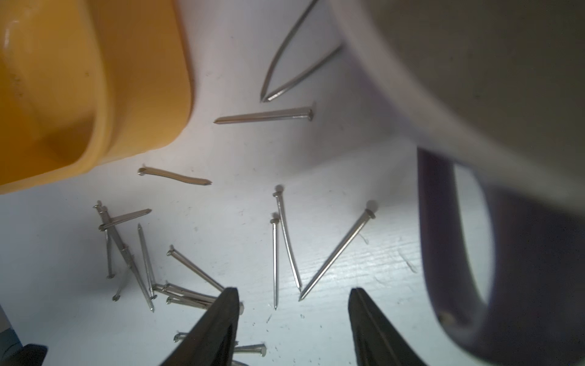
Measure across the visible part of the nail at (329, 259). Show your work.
True size ≈ 7.8 cm
Opposite edges: (303, 289), (372, 211)
Size in the image = √((372 − 303)² + (289 − 211)²) = 104 px
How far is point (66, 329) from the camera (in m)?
0.31
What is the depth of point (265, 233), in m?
0.16
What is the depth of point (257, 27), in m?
0.13
